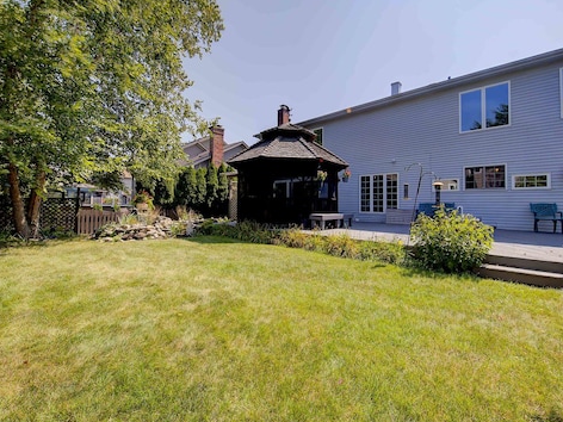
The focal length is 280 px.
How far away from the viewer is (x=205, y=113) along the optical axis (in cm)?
1195

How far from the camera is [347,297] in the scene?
12.9ft

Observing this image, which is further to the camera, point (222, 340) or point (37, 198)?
point (37, 198)

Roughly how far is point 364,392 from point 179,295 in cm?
285

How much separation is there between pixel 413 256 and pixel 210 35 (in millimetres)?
11913

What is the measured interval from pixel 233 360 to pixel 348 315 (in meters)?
1.48

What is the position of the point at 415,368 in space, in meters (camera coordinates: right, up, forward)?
(1.13, -1.31, 2.34)

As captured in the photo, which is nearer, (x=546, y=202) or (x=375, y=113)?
(x=546, y=202)

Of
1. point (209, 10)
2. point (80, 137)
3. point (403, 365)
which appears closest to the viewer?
point (403, 365)

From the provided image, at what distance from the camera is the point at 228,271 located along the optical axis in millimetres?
5288

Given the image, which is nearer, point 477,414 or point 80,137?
point 477,414

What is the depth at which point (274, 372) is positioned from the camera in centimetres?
236

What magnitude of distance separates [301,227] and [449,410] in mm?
7831

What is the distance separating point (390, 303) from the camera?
12.2ft

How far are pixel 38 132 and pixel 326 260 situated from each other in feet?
21.1

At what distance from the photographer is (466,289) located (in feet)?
13.7

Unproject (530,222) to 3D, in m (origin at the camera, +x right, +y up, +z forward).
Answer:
(8.65, -0.37, 9.24)

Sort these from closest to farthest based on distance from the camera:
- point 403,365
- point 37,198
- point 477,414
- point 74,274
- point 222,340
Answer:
point 477,414
point 403,365
point 222,340
point 74,274
point 37,198

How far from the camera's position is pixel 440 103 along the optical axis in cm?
1116

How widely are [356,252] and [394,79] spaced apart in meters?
11.5

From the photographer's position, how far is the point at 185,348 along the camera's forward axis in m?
2.75

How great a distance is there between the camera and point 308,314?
3.42 m

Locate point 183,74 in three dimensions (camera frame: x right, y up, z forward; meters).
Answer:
(-4.01, 5.68, 11.59)
